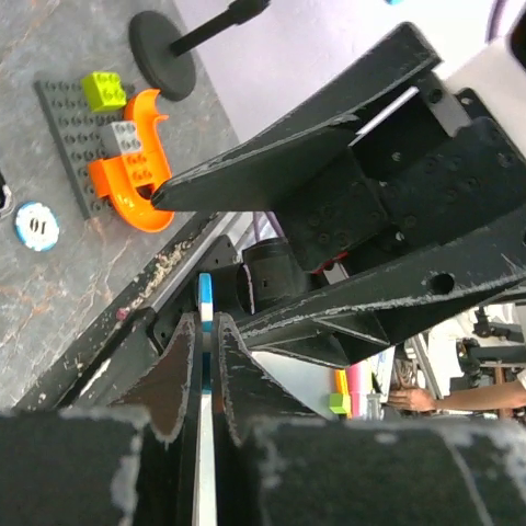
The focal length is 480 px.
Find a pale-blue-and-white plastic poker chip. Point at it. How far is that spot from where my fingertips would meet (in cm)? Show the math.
Where the fingertips would meet: pixel (208, 323), depth ≈ 14.9 cm
Pale-blue-and-white plastic poker chip: pixel (34, 221), depth ≈ 38.3 cm
Forward = object depth - fingertip depth = 38.3 - 14.9 = 23.4 cm
Right of the fingertips ≈ -14.4 cm
Down from the fingertips ≈ -5.3 cm
Straight-line distance = √(forward² + right² + down²) = √(23.4² + (-14.4)² + (-5.3)²) = 28.0 cm
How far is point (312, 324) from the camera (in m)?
0.172
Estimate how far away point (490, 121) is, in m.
0.174
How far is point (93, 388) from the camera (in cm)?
40.1
